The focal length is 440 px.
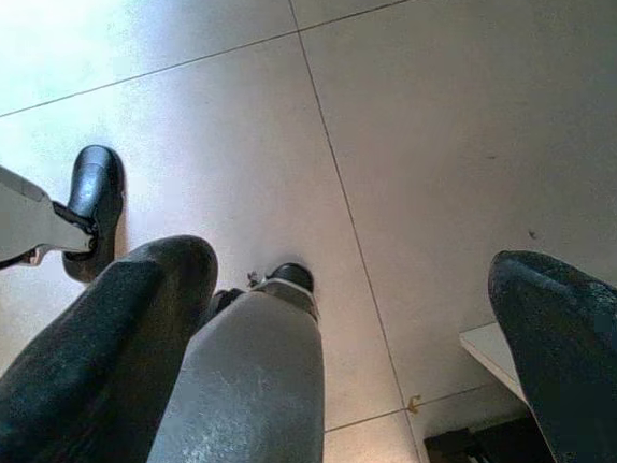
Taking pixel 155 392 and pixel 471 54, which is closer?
pixel 155 392

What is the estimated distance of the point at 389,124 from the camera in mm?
607

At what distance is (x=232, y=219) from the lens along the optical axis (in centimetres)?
62.5

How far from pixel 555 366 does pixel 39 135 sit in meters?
0.706

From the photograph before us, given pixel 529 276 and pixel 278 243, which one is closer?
pixel 529 276

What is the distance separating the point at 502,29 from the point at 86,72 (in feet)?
1.922

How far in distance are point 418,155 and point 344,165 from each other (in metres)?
0.106

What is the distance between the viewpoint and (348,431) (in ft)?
2.121

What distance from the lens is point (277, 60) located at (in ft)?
1.982

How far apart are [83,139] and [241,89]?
0.234 meters

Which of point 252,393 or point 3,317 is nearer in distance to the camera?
point 252,393

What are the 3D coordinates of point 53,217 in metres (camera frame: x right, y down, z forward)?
(-0.278, -0.015, 0.481)

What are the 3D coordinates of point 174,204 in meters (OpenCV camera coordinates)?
(-0.191, -0.039, 0.626)

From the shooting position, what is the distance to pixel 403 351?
0.635 metres

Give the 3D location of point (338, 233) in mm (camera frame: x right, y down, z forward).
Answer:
(42, 3, 622)

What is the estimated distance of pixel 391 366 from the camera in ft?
2.090

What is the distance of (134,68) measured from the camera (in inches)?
24.08

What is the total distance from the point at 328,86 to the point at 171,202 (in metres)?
0.276

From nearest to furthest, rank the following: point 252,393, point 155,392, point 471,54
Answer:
point 155,392, point 252,393, point 471,54

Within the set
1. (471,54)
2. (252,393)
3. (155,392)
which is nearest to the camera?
(155,392)

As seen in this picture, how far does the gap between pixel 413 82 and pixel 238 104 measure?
247 millimetres

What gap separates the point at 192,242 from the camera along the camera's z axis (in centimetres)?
9.4

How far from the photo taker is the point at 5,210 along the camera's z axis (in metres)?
0.371
